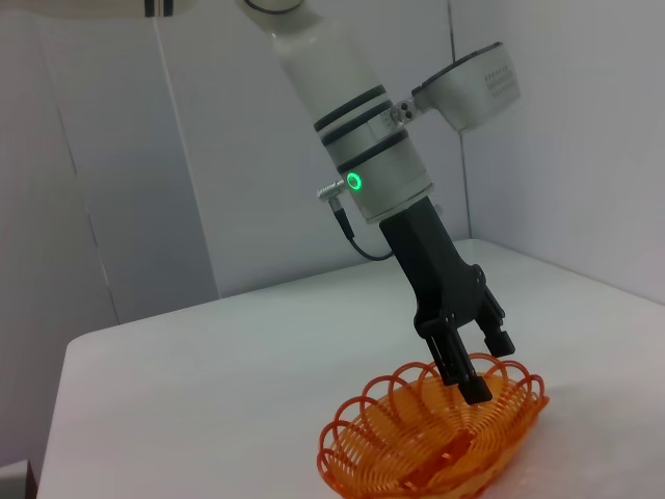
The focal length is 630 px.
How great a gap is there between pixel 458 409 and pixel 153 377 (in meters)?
0.338

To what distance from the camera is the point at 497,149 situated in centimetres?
83.7

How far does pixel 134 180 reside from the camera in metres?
1.019

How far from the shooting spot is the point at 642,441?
437 mm

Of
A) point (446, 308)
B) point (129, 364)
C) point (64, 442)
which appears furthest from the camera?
point (129, 364)

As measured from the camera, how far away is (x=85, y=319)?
105.2 centimetres

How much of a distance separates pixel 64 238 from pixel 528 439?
815 millimetres

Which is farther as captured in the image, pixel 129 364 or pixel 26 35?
pixel 26 35

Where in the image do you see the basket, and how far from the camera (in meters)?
(389, 457), 0.445 meters

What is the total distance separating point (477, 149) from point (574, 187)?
0.204m

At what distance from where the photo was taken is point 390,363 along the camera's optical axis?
60.8 cm

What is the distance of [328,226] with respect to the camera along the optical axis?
3.055 ft

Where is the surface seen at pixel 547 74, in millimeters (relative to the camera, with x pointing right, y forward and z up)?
(233, 709, 198)

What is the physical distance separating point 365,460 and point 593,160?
0.415 meters

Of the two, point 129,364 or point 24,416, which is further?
point 24,416

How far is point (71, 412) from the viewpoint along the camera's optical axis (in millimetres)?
615

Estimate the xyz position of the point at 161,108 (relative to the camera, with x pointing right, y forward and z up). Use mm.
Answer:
(-281, 1005, 227)

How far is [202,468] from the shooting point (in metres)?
0.487
